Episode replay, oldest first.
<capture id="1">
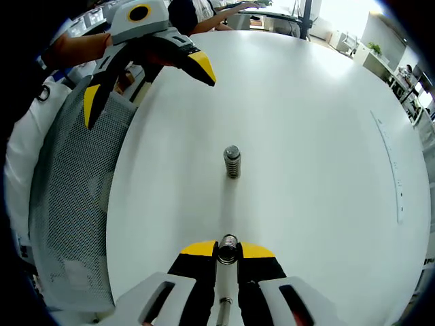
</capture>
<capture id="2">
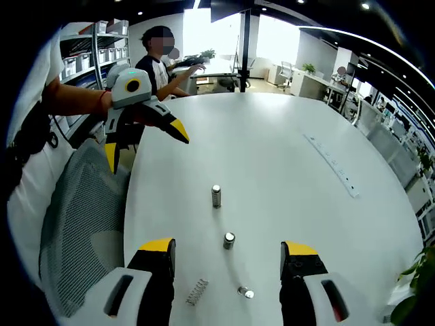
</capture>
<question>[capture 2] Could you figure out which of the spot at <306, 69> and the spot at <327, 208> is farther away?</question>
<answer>The spot at <306, 69></answer>
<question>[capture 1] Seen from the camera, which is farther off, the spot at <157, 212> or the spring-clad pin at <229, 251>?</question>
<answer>The spot at <157, 212></answer>
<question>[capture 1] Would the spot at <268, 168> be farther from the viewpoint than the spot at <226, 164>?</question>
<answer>Yes</answer>
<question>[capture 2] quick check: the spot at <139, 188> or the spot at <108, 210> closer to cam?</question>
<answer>The spot at <108, 210></answer>
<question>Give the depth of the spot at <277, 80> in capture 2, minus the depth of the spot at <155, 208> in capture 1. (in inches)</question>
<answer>125.6 inches</answer>
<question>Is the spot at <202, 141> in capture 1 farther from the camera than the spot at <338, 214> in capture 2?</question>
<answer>No</answer>
